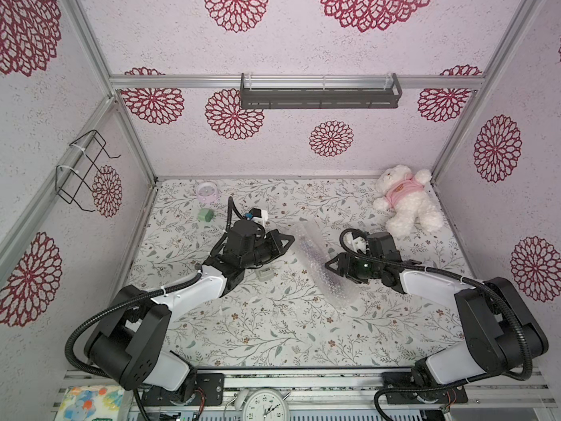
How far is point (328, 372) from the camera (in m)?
0.79
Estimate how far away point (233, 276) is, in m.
0.65
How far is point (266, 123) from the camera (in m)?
1.09
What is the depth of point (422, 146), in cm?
116.4
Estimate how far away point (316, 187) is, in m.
1.22
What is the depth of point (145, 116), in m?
1.06
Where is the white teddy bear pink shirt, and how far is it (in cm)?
(403, 193), 107.0 cm
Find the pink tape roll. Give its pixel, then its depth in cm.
(208, 194), 115.1 cm
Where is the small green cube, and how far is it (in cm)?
(203, 215), 109.4 cm
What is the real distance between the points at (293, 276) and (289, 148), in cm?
50.4
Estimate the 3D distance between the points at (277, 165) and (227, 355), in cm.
73.0
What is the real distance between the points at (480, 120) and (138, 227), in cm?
128.4
